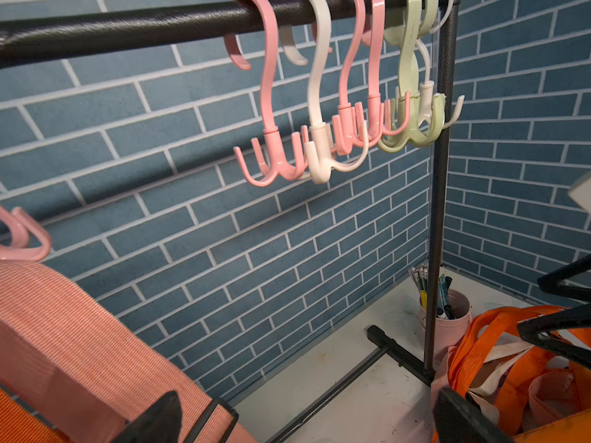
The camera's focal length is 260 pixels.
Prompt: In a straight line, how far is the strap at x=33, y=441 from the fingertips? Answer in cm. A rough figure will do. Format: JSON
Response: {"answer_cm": 20}

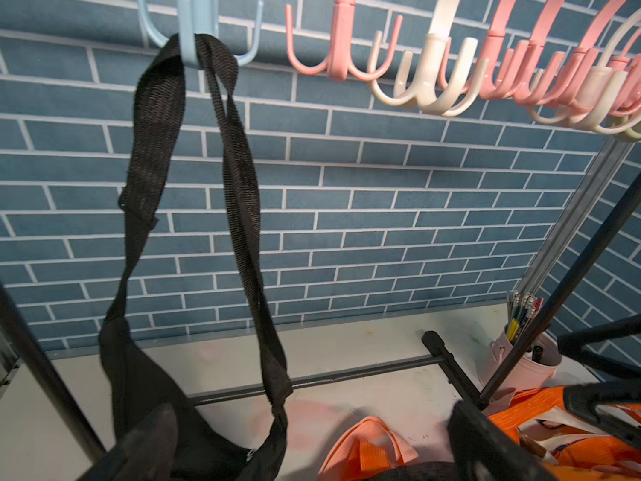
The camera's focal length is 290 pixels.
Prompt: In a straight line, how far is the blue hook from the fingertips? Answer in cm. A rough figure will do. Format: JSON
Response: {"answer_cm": 16}

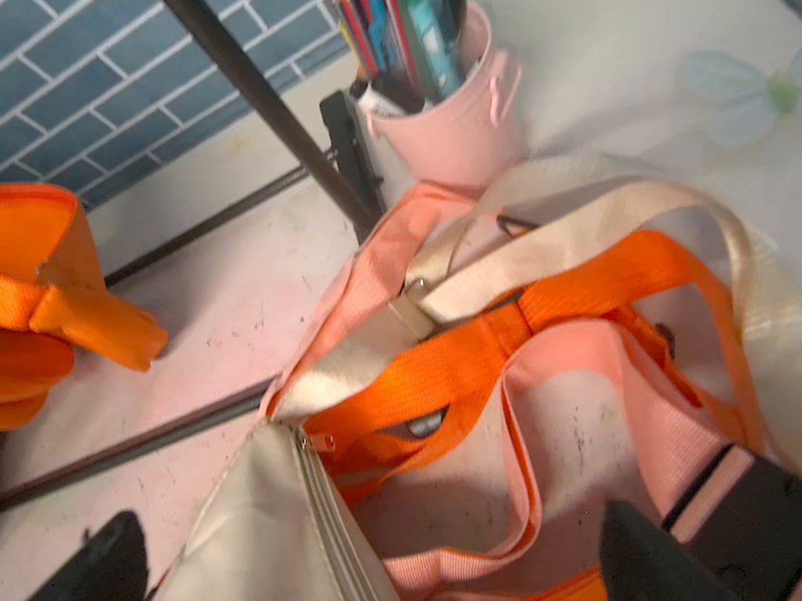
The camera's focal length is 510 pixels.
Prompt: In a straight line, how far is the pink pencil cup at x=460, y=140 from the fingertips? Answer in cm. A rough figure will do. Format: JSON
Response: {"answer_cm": 27}

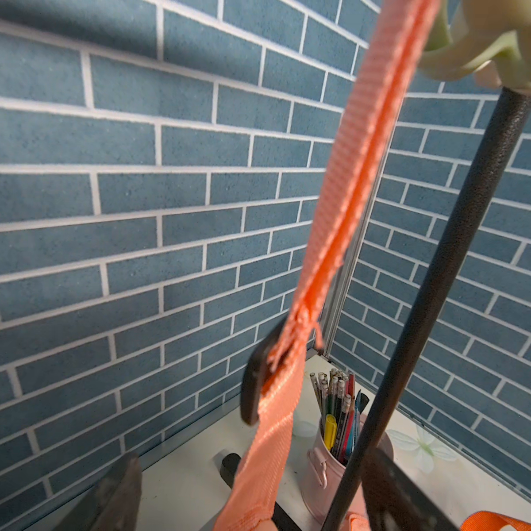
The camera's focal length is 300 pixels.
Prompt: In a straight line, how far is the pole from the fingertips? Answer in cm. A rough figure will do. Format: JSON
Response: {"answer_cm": 20}

